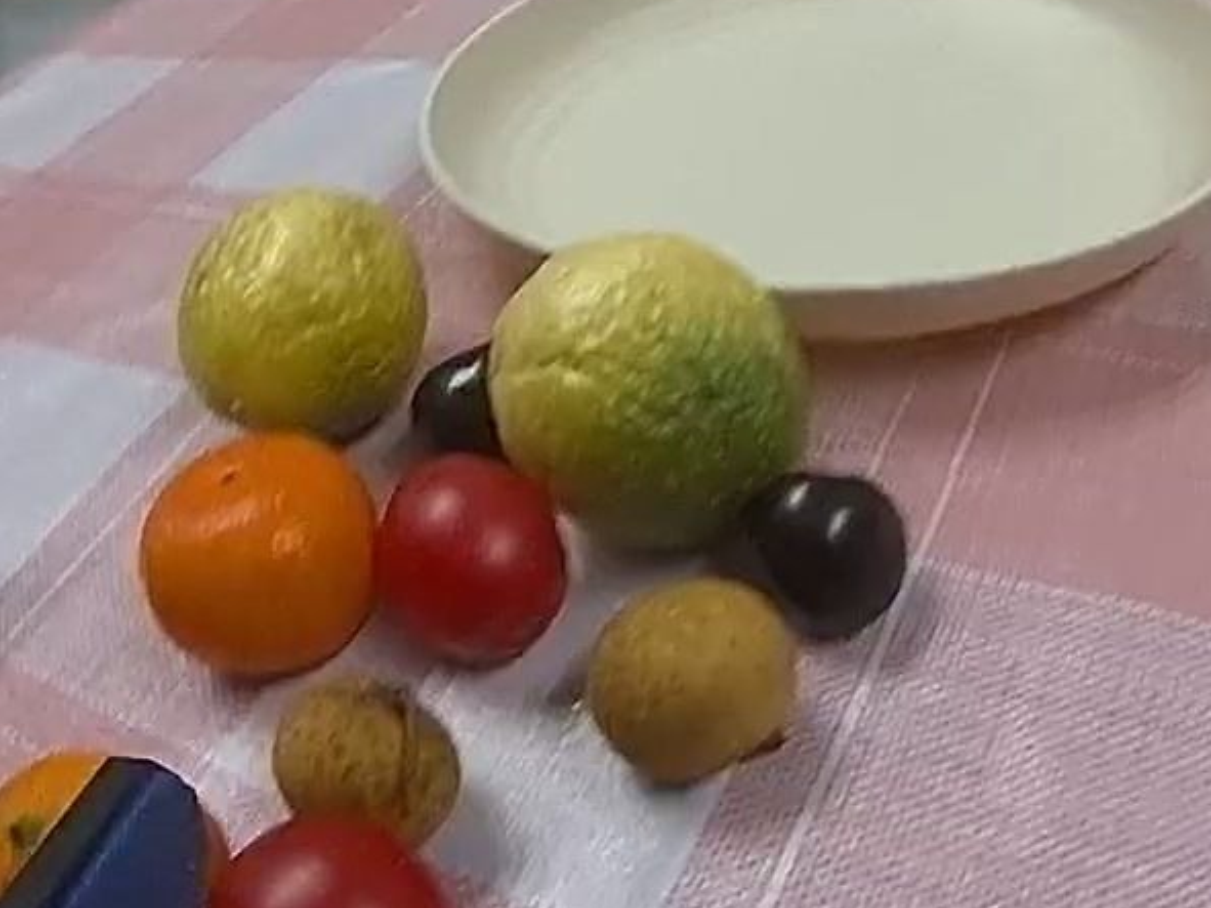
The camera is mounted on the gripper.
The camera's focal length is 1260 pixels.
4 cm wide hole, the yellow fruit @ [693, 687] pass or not yes
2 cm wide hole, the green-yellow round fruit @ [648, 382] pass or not no
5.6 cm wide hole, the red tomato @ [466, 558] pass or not yes
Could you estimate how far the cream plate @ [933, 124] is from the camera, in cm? 29.9 cm.
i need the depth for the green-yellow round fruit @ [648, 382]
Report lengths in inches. It's 7.0 in away.
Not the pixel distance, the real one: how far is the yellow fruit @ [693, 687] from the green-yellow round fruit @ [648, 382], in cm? That's roughly 4.4 cm.
